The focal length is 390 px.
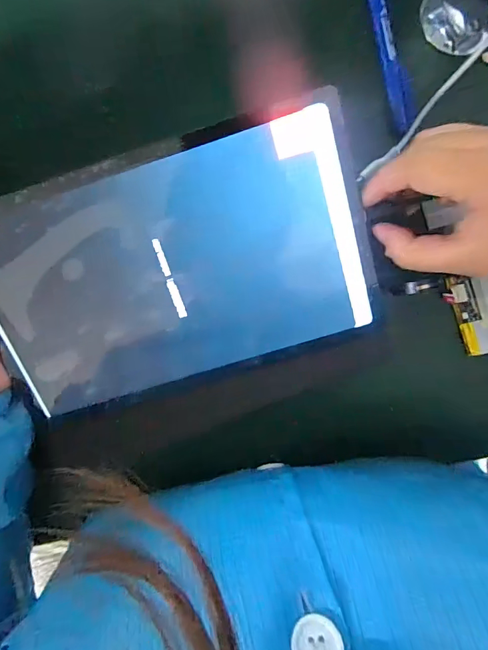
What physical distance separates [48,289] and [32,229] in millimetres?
38

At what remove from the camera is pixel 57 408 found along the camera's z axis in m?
0.260

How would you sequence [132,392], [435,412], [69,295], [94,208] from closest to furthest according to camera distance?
1. [94,208]
2. [69,295]
3. [132,392]
4. [435,412]

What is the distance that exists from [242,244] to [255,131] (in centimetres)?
6.4

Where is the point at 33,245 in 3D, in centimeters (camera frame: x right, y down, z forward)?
(-12.1, -4.6, 21.2)

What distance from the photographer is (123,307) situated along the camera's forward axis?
24.2 centimetres

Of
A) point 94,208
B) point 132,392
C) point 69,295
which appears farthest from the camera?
point 132,392

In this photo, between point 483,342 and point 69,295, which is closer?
point 69,295

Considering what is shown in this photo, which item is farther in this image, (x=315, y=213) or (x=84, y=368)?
(x=84, y=368)

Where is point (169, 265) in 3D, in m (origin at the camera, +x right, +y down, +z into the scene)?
(-0.045, -0.036, 0.229)

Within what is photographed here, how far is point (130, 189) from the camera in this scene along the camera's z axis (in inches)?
8.07

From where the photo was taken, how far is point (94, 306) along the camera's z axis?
23.9cm

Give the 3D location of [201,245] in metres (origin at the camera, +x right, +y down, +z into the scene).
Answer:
(-0.026, -0.048, 0.228)

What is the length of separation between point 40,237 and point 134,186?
61mm

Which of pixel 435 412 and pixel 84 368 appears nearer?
pixel 84 368

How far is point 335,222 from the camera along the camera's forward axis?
22.8 centimetres

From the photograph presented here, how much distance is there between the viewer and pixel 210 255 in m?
0.231

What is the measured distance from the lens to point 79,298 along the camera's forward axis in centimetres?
23.5

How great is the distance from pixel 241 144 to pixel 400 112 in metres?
0.125

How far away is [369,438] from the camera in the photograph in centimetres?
29.1

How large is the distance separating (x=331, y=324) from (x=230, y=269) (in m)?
0.073

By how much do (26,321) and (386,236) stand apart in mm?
222

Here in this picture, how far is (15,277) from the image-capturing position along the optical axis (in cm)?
22.1
